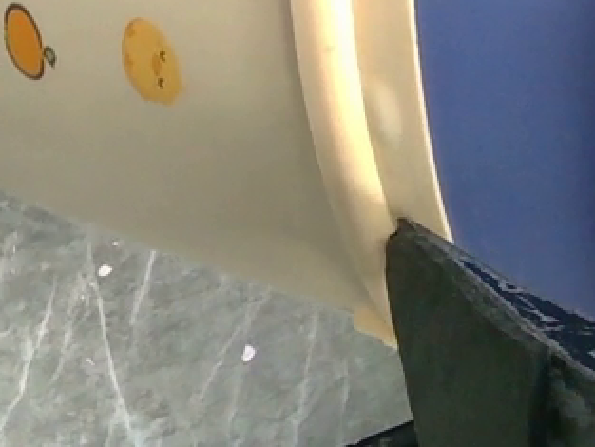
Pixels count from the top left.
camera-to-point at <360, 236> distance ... 0.143 m
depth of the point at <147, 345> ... 0.442 m
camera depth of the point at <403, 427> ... 0.577 m
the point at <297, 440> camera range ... 0.511 m
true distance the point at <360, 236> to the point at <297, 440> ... 0.389 m
